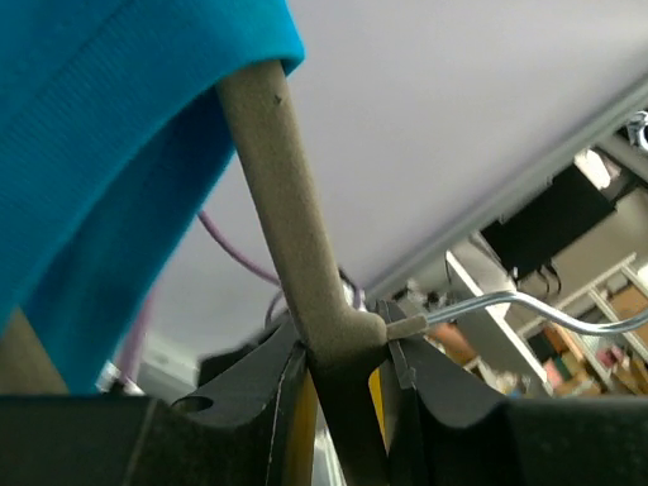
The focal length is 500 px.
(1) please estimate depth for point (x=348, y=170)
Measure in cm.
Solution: That's 69.8 centimetres.
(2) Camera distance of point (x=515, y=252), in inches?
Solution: It's about 34.8 inches away.
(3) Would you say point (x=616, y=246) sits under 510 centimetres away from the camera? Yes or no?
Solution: Yes.
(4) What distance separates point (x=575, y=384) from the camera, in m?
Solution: Depth: 3.598 metres.
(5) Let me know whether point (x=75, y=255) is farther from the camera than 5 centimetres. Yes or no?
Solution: Yes.
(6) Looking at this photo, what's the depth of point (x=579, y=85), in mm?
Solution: 676 millimetres from the camera.
